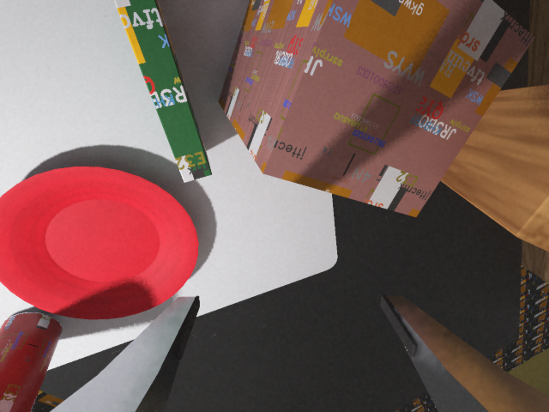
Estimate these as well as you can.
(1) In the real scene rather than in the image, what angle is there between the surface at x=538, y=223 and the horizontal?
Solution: approximately 31°
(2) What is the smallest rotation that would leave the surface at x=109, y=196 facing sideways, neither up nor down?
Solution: approximately 66°
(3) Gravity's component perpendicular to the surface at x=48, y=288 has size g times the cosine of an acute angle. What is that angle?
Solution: approximately 24°
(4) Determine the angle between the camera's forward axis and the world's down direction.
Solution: approximately 34°
